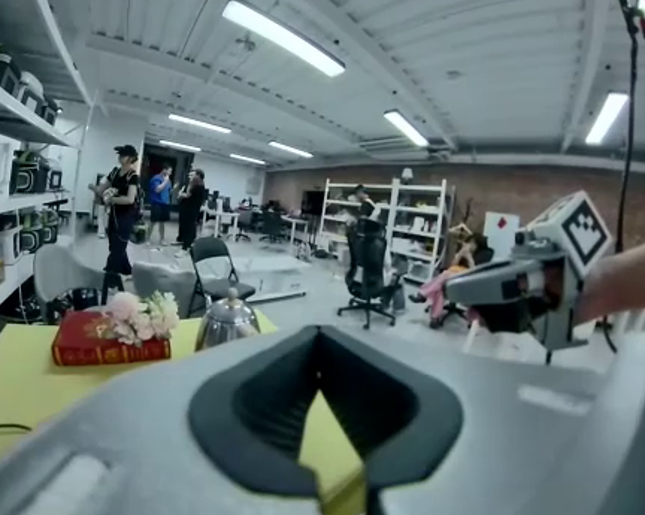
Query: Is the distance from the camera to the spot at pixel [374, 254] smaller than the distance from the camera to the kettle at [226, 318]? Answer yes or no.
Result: No
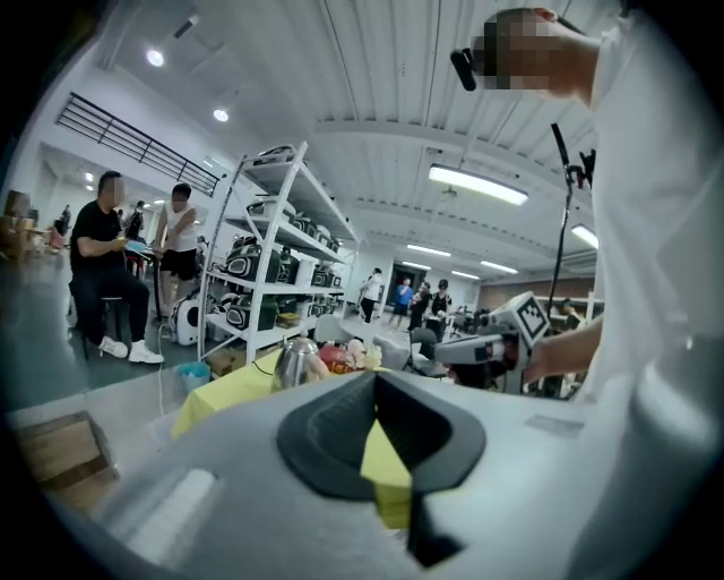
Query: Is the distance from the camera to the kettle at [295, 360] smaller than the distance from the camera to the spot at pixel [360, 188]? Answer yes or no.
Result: Yes
